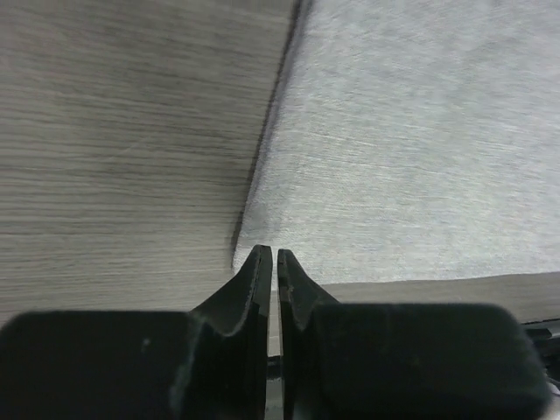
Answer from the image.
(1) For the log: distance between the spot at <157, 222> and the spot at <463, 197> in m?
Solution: 0.157
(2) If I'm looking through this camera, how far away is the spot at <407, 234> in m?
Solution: 0.196
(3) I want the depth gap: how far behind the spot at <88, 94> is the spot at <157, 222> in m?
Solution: 0.040
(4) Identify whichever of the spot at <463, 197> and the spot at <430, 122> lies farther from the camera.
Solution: spot at <463, 197>
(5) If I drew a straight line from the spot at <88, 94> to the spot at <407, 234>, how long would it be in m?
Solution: 0.168
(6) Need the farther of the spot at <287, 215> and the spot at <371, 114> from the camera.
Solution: spot at <287, 215>
